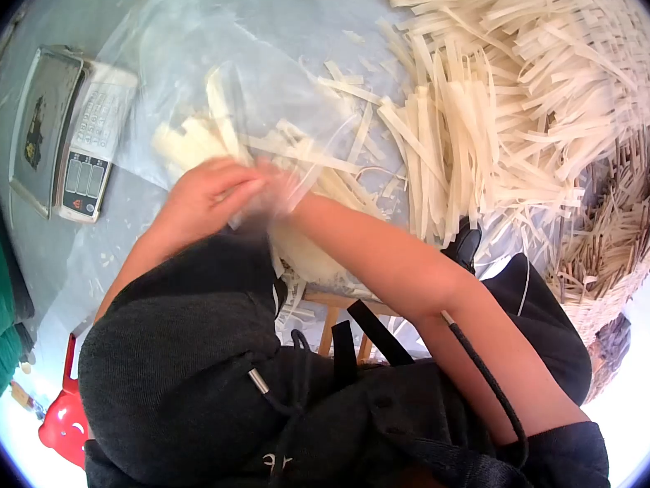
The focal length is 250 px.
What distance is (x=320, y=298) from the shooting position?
22.43 inches

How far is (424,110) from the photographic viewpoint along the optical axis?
0.390 metres

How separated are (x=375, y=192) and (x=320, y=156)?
0.144 metres

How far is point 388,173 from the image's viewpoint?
1.542 ft

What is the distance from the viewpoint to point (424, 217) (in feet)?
1.646

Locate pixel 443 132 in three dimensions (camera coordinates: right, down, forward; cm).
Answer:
(23.1, -21.7, 42.2)

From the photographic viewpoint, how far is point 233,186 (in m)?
0.251

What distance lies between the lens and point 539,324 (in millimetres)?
307

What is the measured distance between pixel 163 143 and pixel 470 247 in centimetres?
65.2

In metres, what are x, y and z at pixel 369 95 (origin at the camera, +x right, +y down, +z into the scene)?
(0.079, -0.267, 0.398)

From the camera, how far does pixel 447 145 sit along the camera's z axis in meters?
0.437

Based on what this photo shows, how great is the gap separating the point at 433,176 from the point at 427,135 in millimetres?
85

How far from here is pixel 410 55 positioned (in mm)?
354

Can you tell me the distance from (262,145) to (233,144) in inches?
3.81

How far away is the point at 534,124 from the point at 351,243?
1.668ft

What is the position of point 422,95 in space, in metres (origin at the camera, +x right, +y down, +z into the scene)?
(0.172, -0.265, 0.373)

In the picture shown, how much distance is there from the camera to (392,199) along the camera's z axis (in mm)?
506
